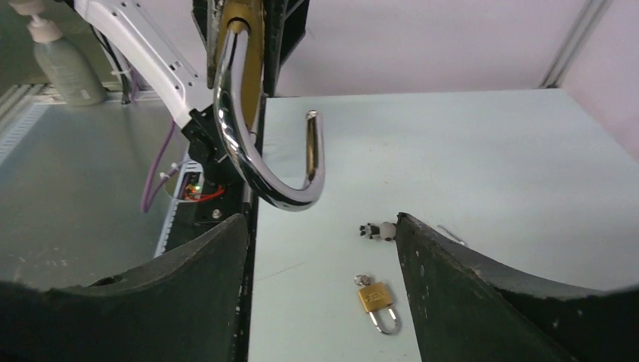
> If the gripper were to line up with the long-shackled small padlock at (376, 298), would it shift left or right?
Right, as far as I can tell.
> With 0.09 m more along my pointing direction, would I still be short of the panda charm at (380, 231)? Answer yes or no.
Yes.
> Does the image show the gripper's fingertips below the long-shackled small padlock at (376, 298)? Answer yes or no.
No.
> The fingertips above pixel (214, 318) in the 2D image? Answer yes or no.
Yes.
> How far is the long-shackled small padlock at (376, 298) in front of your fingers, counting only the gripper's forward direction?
Looks like 0.067 m.
